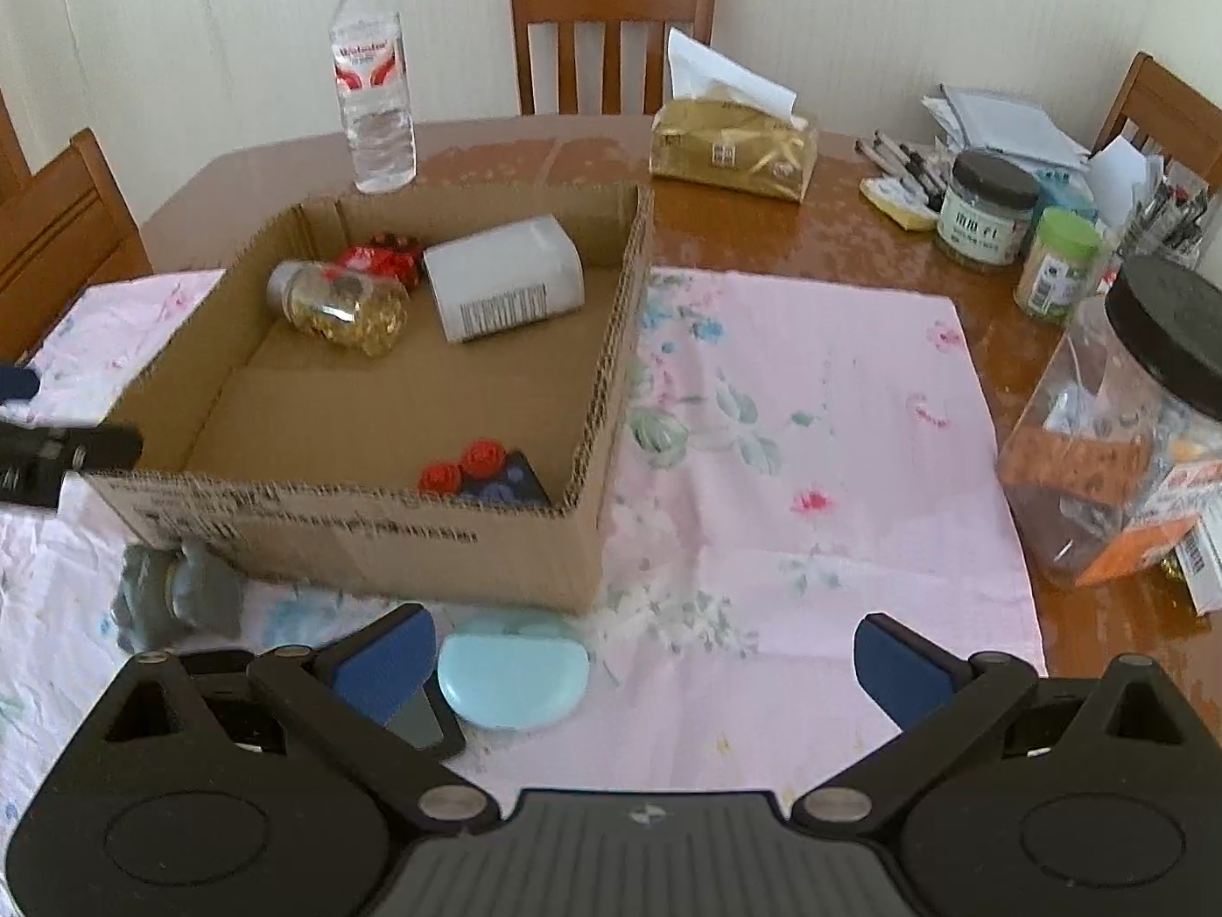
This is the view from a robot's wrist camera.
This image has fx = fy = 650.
Should the photographer's focus distance for the black lid be set farther or nearer compared with that for the dark-lidded jar at (989, 207)?
nearer
If depth keying removed only the more distant of the black lid and the gold tissue pack, would the gold tissue pack stay in the picture?
no
Should I advise someone starting from the dark-lidded jar at (989, 207) to search to the left in the image for the gold tissue pack?
yes
If a person looks straight into the lens, is the gold tissue pack on their left side relative to the green-lidded jar at (1056, 264)?
no
After rotating the image 180 degrees, would the white plastic bottle at (505, 290) be shown lower than the gold tissue pack?
no
Which way should I slide the crop box to centre the black lid, right or left?
right
